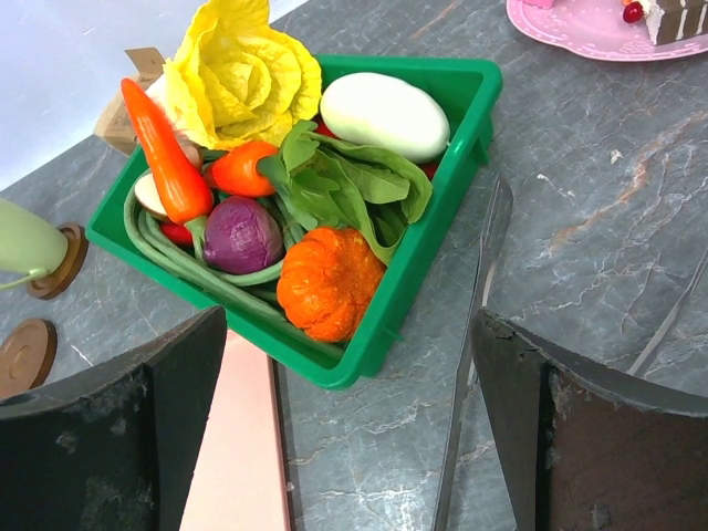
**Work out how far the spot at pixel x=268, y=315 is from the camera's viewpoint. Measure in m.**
Estimated at 0.324 m.

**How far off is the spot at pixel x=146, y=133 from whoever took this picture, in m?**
Its depth is about 0.387 m.

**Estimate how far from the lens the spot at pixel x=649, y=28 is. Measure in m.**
Approximately 0.305 m.

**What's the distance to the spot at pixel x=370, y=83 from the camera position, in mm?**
About 335 mm from the camera.

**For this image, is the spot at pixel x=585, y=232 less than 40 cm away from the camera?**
Yes.

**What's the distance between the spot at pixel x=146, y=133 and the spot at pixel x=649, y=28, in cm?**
Roughly 40.8 cm in a straight line.

